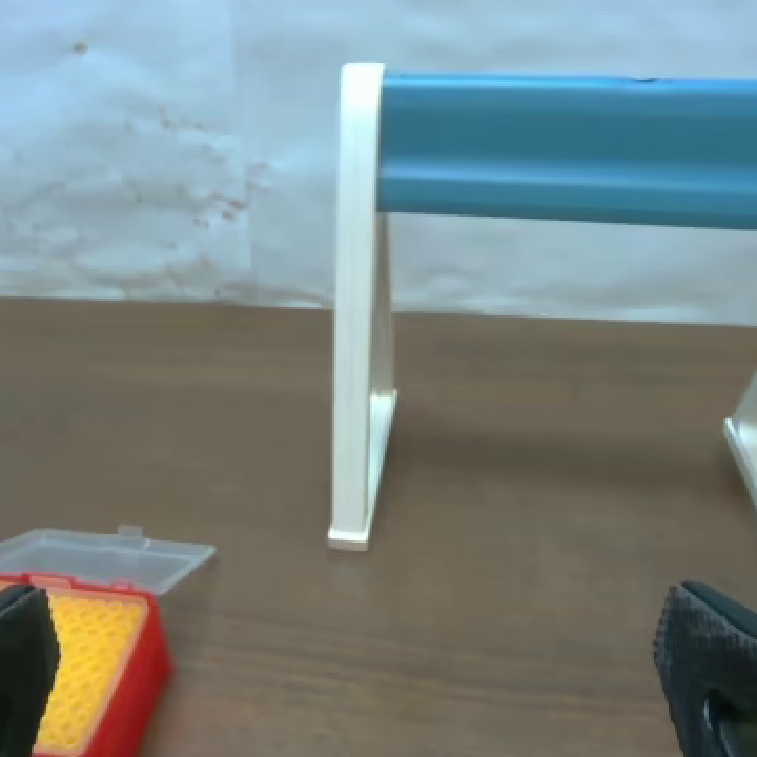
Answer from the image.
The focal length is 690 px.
Tell me whether the jaws would still fall short of the white leg located at <364, 343> once pushed 60 centimeters along their axis.
No
I need to line up with the white leg located at <364, 343>. How far sideways (cm)?
Right 0.1 centimeters
